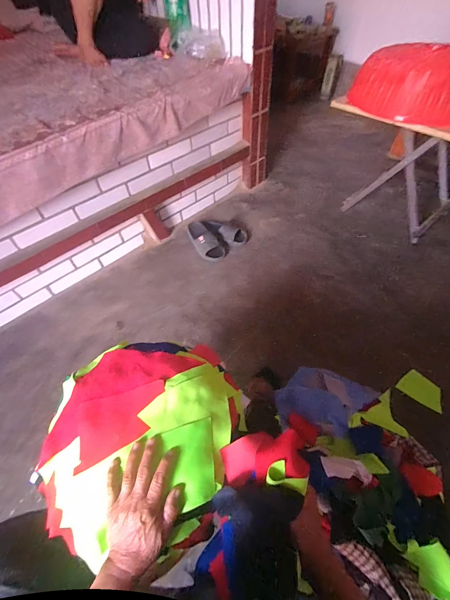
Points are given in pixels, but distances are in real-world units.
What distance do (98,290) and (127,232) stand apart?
301 millimetres

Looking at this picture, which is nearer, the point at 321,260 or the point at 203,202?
the point at 321,260

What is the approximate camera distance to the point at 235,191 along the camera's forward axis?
1.658m

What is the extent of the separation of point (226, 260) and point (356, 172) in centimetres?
119.8

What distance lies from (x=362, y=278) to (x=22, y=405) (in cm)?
143.3

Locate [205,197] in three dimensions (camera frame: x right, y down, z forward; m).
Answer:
(-0.107, -0.564, 1.539)

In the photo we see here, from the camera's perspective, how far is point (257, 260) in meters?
1.351

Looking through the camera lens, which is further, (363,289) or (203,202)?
(203,202)

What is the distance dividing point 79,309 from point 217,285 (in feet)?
1.964

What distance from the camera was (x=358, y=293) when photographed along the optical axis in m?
1.176

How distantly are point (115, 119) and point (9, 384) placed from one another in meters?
1.029

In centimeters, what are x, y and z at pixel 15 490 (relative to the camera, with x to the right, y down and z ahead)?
(-63.3, 57.4, 84.3)

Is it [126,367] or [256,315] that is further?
[256,315]

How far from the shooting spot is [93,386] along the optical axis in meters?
0.521

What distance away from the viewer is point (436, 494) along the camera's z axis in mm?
748

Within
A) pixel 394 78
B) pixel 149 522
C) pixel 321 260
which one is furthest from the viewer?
pixel 321 260

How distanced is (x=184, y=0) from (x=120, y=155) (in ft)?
2.549

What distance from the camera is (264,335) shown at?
1.137m

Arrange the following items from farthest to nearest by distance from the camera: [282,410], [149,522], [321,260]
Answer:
[321,260], [282,410], [149,522]

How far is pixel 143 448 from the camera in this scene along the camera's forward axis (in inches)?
17.55

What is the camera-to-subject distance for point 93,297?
4.014 feet

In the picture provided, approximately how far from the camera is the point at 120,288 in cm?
125.7

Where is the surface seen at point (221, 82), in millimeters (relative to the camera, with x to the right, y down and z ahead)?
(-14, -909, 1170)
